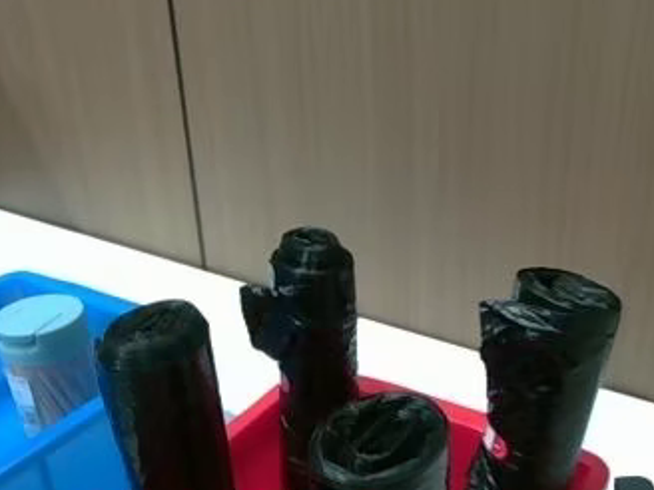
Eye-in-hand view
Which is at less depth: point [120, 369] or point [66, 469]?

point [120, 369]

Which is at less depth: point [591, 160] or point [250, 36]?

point [591, 160]

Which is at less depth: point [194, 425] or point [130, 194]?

point [194, 425]

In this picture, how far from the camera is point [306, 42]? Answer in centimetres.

57 centimetres

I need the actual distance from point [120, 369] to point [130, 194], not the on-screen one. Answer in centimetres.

48 centimetres

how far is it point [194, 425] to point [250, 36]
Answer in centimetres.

37 centimetres

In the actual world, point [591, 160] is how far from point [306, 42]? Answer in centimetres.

22 centimetres

